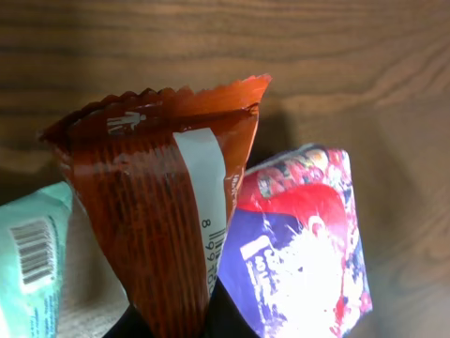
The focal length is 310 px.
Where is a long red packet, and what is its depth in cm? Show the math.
Location: (153, 146)
Edge pixels: (60, 164), (233, 211)
Size in the image = √((233 − 60)² + (211 − 164)²) = 179 px
Real size ≈ 4.2 cm
Depth = focal length × real size ÷ size in the image = 310 × 4.2 ÷ 179 = 7.3 cm
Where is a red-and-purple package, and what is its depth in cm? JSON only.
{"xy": [292, 273], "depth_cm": 16.0}
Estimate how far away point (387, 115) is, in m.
0.30
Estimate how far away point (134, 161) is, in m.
0.07
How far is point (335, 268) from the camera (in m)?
0.18
